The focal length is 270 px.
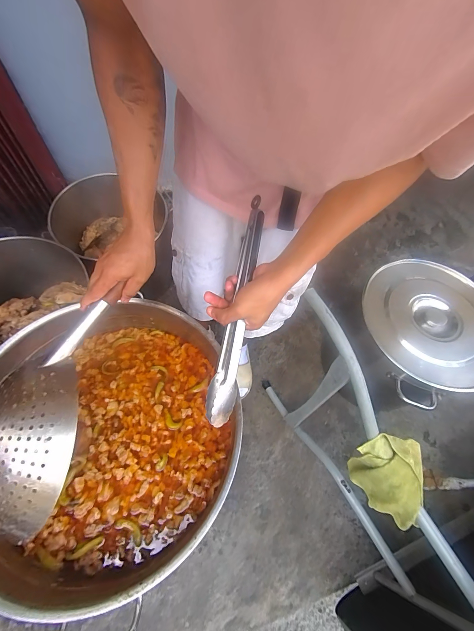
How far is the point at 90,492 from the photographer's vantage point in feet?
1.734

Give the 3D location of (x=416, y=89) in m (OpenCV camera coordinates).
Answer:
(0.118, -0.148, 0.180)

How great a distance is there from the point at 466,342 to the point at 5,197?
1.776 metres

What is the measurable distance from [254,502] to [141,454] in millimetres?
636

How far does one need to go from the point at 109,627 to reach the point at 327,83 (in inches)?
52.41

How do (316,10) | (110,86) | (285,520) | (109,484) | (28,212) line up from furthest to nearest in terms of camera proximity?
1. (28,212)
2. (285,520)
3. (109,484)
4. (110,86)
5. (316,10)

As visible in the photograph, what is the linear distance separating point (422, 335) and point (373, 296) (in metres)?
0.187

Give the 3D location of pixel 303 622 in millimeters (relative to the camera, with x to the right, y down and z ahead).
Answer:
(224, 1041, 928)

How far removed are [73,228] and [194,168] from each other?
803mm

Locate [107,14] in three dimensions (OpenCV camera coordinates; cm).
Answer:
(-15.0, -35.1, 31.9)

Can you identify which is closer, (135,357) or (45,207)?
(135,357)

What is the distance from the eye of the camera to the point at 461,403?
120.1cm

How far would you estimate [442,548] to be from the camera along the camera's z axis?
53.2 cm

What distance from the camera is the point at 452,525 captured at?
1.008m

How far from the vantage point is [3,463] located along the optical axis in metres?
0.361

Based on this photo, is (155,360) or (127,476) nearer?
(127,476)

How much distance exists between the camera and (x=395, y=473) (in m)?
0.576

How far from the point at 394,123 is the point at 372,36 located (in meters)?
0.060

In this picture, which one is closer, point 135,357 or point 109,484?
point 109,484

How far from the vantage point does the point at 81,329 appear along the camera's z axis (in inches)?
17.98

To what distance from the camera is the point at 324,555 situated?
36.67 inches

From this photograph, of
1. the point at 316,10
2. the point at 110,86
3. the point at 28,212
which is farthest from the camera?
the point at 28,212

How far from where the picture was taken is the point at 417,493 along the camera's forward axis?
1.882 feet
